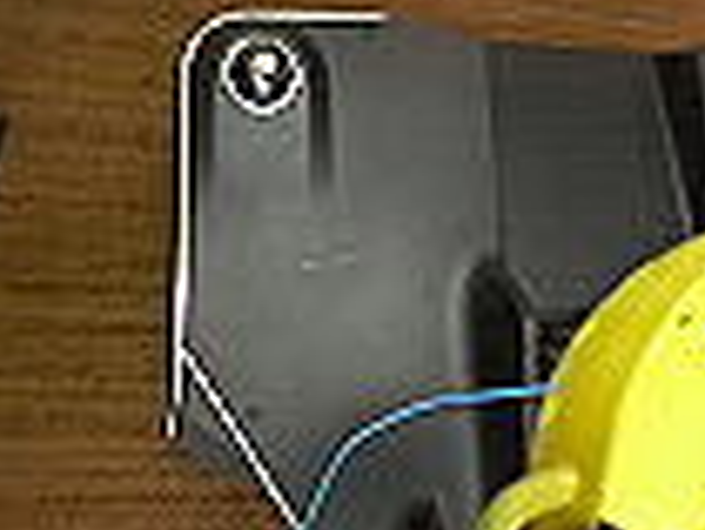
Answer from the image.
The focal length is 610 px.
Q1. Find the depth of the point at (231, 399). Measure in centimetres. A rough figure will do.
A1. 41

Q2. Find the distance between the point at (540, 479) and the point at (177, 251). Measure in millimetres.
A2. 345

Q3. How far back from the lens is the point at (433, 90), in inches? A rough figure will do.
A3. 18

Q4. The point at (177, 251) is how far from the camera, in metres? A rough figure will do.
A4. 0.43

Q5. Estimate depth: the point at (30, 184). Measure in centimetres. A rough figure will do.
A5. 63

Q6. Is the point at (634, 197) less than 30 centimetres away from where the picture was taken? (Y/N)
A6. N.

